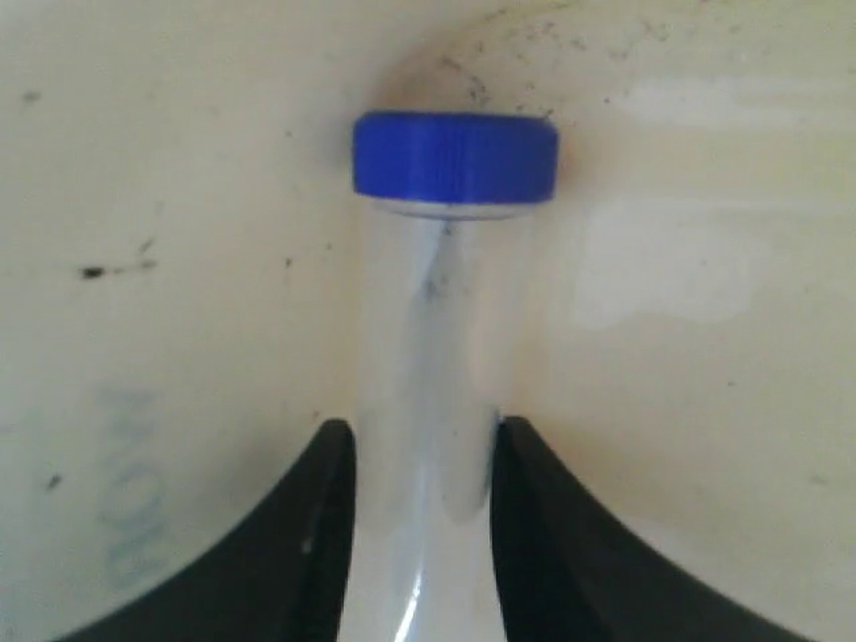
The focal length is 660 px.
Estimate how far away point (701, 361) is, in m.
0.115
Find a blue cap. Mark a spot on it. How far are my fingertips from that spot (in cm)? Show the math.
Where the fingertips would meet: at (422, 468), depth: about 12.0 cm
Blue cap: at (455, 157), depth: about 9.5 cm
Forward = object depth - fingertip depth = 9.5 - 12.0 = -2.5 cm
Right of the fingertips: about 0.5 cm
Down from the fingertips: about -5.2 cm
Straight-line distance = sqrt(forward^2 + right^2 + down^2) = sqrt((-2.5)^2 + 0.5^2 + (-5.2)^2) = 5.8 cm
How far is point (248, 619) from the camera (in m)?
0.062
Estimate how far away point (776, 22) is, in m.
0.101
